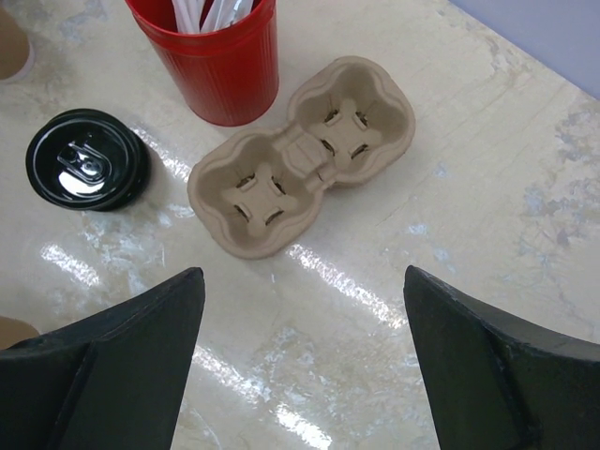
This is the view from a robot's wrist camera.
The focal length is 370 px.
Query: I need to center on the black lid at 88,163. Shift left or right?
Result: left
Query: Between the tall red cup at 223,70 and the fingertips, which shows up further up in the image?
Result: the tall red cup at 223,70
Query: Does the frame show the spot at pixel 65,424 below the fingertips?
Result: yes
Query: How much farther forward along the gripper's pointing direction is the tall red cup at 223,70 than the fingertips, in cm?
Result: 19.9 cm
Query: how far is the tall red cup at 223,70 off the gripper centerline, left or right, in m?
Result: 0.065 m left
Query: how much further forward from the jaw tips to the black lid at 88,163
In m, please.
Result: 0.183 m
